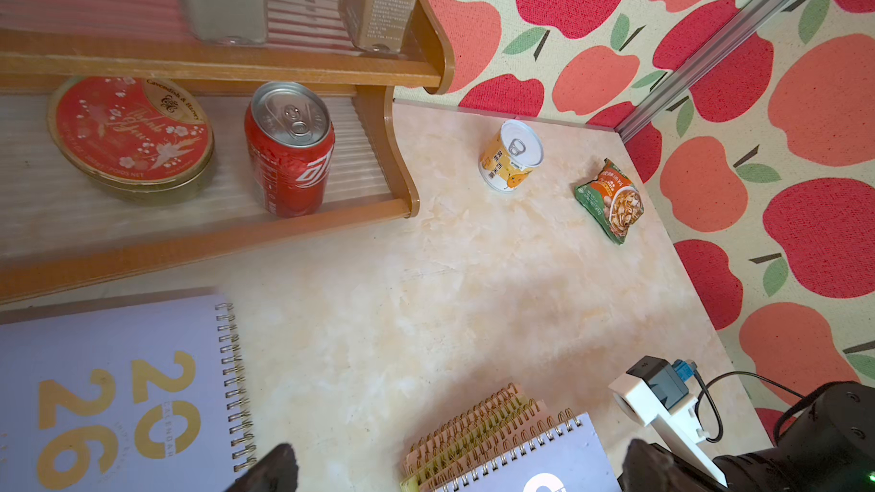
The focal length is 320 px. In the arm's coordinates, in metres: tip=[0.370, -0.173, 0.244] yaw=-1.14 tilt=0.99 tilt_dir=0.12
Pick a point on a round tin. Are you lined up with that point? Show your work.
Round tin: at (513, 154)
Spot straight below the gripper: (342, 447)
Gap right in the picture ≈ 0.167 m
Gap up in the picture ≈ 0.333 m
Picture right, in the arm's axes = (cos(yaw), sin(yaw)) = (cos(-1.14), sin(-1.14)) = (0.418, -0.909)
Picture up, in the arm's axes = (-sin(yaw), cos(yaw)) = (0.909, 0.418)
Move = gap right * picture right + gap up * picture up = 0.167 * (0.418, -0.909) + 0.333 * (0.909, 0.418) = (0.373, -0.013) m
Target = tip + move = (0.370, -0.173) + (0.373, -0.013) = (0.743, -0.186) m
Length of the move = sqrt(0.373^2 + (-0.013)^2) = 0.373 m
Lined up (within 0.02 m)? 0.373 >= 0.02, so no
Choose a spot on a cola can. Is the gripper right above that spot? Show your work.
Cola can: at (286, 120)
Spot straight below the gripper: (342, 447)
Gap right in the picture ≈ -0.086 m
Gap up in the picture ≈ 0.205 m
Picture right, in the arm's axes = (cos(yaw), sin(yaw)) = (cos(-1.14), sin(-1.14)) = (0.418, -0.909)
Picture up, in the arm's axes = (-sin(yaw), cos(yaw)) = (0.909, 0.418)
Move = gap right * picture right + gap up * picture up = -0.086 * (0.418, -0.909) + 0.205 * (0.909, 0.418) = (0.150, 0.164) m
Target = tip + move = (0.370, -0.173) + (0.150, 0.164) = (0.520, -0.009) m
Length of the move = sqrt(0.150^2 + 0.164^2) = 0.222 m
Lined up (within 0.02 m)? 0.222 >= 0.02, so no
